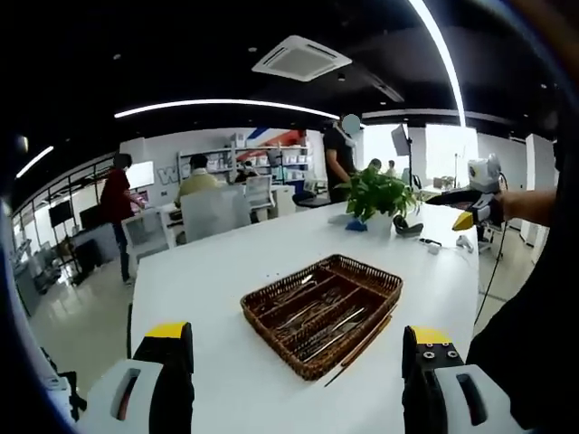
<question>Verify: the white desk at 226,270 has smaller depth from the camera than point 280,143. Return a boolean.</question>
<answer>True</answer>
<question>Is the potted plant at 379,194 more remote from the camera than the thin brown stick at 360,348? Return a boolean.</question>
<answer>True</answer>
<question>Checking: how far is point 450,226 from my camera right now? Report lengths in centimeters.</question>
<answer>Roughly 97.1 centimeters from the viewpoint.</answer>
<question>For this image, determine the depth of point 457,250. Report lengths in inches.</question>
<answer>The camera is 26.0 inches from point 457,250.</answer>
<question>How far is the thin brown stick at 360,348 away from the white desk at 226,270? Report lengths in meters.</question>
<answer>I get 0.513 meters.</answer>
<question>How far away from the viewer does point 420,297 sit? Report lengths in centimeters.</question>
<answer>Looks like 44.0 centimeters.</answer>
